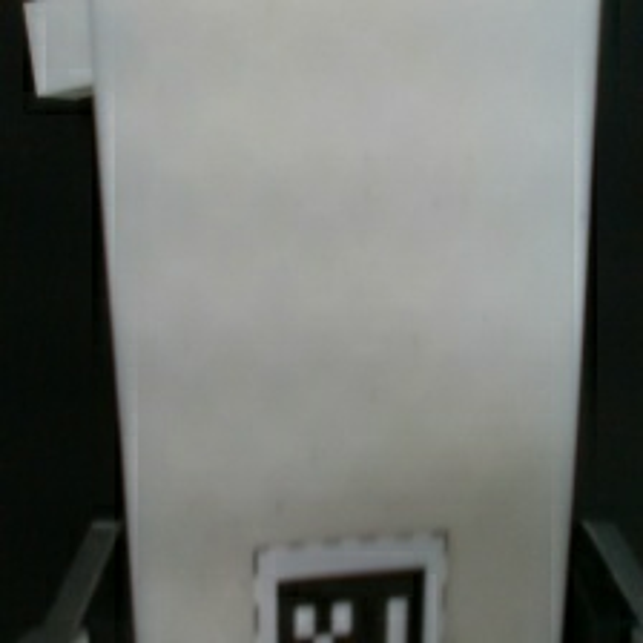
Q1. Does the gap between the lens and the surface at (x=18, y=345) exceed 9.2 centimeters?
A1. Yes.

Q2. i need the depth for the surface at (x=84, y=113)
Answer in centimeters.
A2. 21.2 centimeters.

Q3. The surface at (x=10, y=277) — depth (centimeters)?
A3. 22.1 centimeters.

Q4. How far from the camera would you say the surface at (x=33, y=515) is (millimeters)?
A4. 237 millimeters.

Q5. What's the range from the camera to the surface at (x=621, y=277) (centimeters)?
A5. 22.5 centimeters.

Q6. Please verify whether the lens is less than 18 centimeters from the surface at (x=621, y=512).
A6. No.

